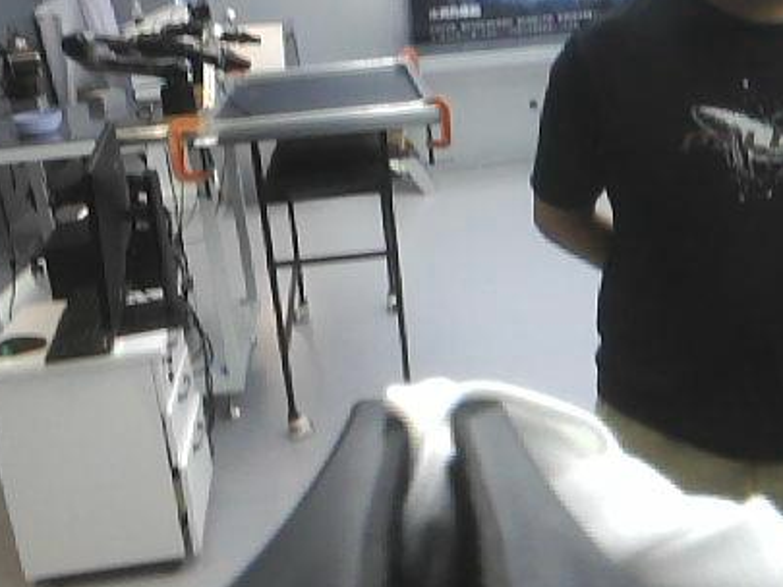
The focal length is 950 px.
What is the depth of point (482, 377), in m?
3.19
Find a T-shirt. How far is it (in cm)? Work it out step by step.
Position in the image: (754, 151)
Edge pixels: (742, 20), (761, 458)
Apparent size = sqrt((761 - 742)^2 + (458 - 20)^2) = 438 px
Actual size: about 45.6 cm
Distance = focal length * actual size / apparent size = 950 * 45.6 / 438 = 98.9 cm
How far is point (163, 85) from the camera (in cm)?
291.1
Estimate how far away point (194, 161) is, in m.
2.65
